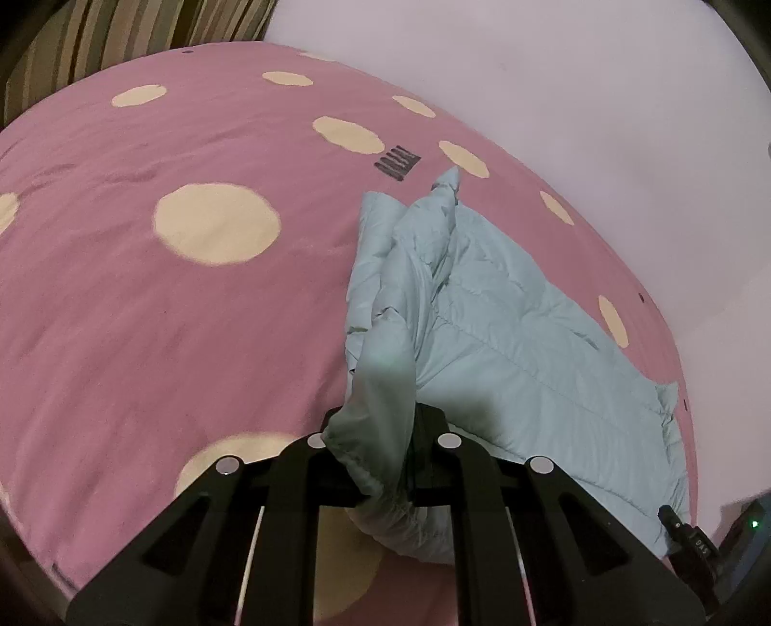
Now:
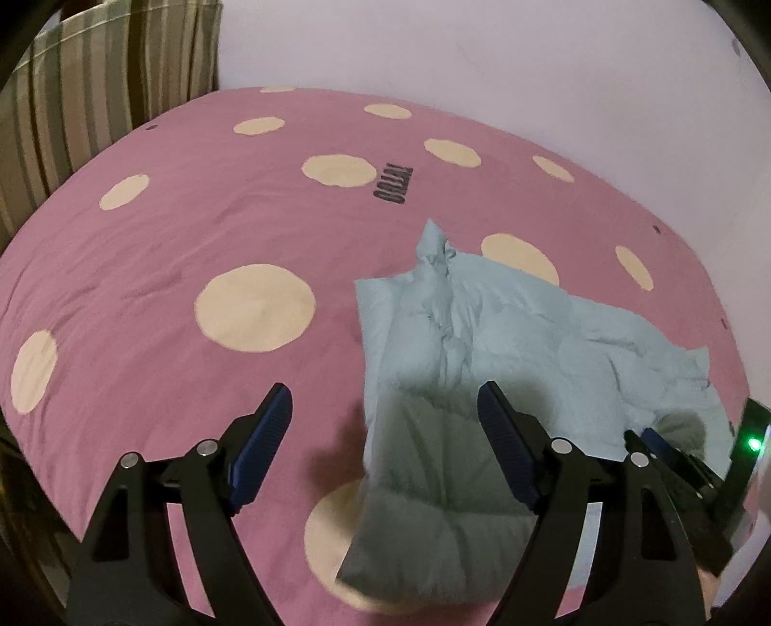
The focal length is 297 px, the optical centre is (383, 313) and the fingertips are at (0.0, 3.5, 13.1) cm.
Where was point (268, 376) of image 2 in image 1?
[197, 291]
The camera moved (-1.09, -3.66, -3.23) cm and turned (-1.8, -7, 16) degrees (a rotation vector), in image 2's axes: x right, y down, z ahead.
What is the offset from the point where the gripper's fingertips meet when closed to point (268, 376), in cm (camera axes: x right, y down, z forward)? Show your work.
Same point in image 1: (197, 291)
Lens distortion: large, but it has little effect on this depth
Without the rotation = (197, 291) rotated by (1.8, 7, -16) degrees = (244, 327)
Disparity in y = 327 - 376 = -49 px
Pixels from centre = 327 - 313 = 14 px
Depth = (focal length × move down - pixels from centre × move ahead) / disparity = (297 × (-3.66) - 14 × (-3.23)) / (-49) = (-1087.02 - (-45.22)) / (-49) = -1041.8 / (-49) = 21.3 cm
Right of the camera ≈ -8.8 cm
Down from the camera ≈ 4.9 cm
From the fingertips = (right, down, depth) - fingertips = (-8.8, 4.9, 21.3) - (0.0, 3.5, 13.1) = (-8.8, 1.4, 8.2) cm
Between the fingers? no
